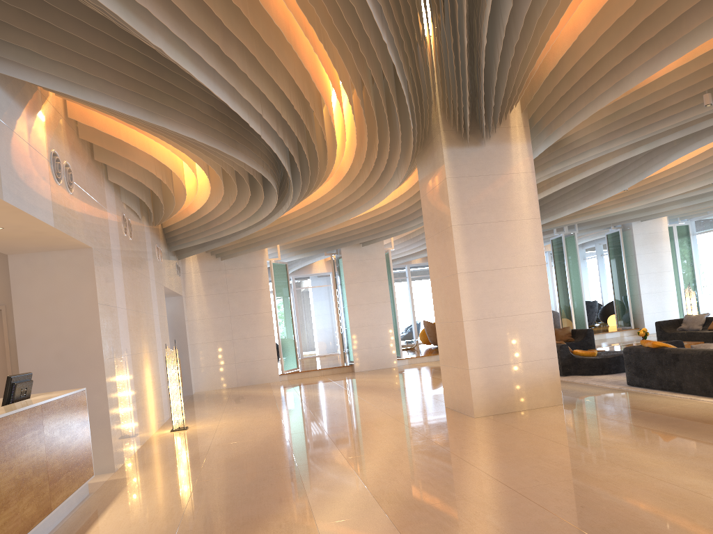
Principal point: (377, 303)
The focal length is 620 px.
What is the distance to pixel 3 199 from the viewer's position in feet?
15.1

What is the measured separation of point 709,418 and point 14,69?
700cm

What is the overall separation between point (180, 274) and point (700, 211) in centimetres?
1580

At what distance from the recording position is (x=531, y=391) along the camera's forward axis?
8101mm

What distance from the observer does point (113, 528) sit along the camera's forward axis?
4849 millimetres

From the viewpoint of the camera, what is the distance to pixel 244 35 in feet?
16.6

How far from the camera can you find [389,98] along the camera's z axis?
350 inches

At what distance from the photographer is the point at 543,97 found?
24.7 ft

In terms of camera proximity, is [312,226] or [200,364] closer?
[312,226]

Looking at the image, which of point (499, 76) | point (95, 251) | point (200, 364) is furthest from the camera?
point (200, 364)

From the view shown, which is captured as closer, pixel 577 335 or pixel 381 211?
pixel 381 211

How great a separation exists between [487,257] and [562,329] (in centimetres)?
824

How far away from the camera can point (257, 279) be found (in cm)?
1720

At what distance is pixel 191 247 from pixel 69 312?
8265 mm

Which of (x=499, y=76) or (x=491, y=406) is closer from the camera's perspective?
(x=499, y=76)

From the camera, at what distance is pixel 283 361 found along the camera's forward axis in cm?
1738

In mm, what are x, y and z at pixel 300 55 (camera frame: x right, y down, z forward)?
(-730, -2328, 5821)

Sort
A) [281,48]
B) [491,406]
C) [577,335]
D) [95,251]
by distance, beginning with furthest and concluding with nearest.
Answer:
[577,335], [491,406], [95,251], [281,48]

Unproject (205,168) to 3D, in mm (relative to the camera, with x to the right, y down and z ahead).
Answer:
(-2653, -2068, 9517)

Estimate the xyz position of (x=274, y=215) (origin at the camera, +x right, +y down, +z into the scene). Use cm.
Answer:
(-196, -165, 1175)

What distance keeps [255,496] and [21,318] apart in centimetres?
370

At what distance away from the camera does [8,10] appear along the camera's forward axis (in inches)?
170

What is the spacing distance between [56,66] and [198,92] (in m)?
1.60
